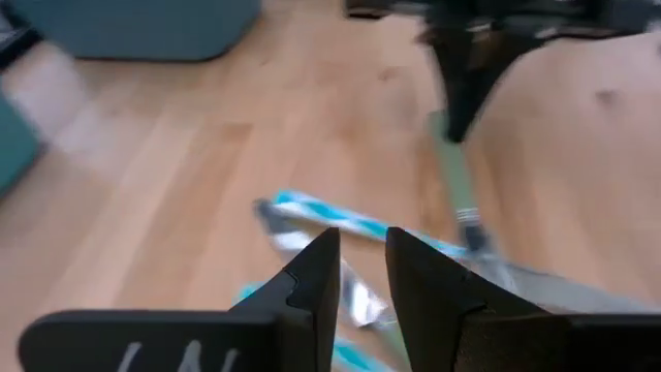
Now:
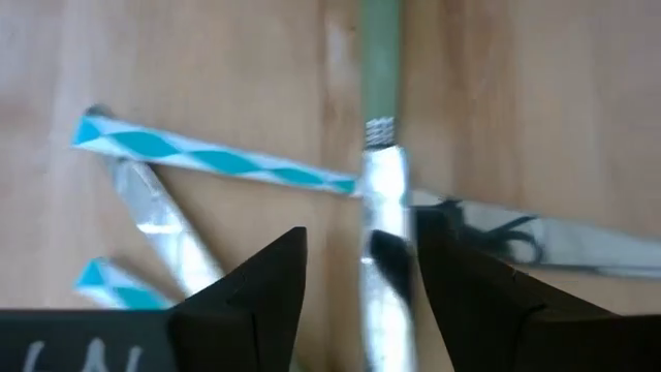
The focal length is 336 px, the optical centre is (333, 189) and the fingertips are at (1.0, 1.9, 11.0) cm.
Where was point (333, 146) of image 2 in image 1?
[429, 237]
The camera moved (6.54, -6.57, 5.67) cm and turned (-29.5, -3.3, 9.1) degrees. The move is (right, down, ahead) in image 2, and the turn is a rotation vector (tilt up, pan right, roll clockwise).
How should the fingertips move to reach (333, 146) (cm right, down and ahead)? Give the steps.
Match in image 1: (429, 237)
Lens distortion: small
Corrected for the turn = (429, 237) rotated by (29.5, 3.3, -9.1) degrees = (451, 37)
Parallax in x = 451 - 333 = 118 px
Pixels from centre = 451 - 333 = 118 px
Depth = (focal length · move right - pixels from centre · move ahead) / parallax = (336 · 6.54 - 118 · 5.67) / 118 = (2197.44 - 669.06) / 118 = 1528.38 / 118 = 13.0 cm
Right of the camera = (x - centre x) · depth / focal length = (333 - 333) · 13.0 / 336 = 0.0 cm
Down from the camera = (y - centre y) · depth / focal length = (146 - 189) · 13.0 / 336 = -1.7 cm
Offset = (right, down, depth) - fingertips = (0.0, -1.7, 13.0) - (1.0, 1.9, 11.0) = (-1.0, -3.6, 2.0) cm
Between the fingers? no
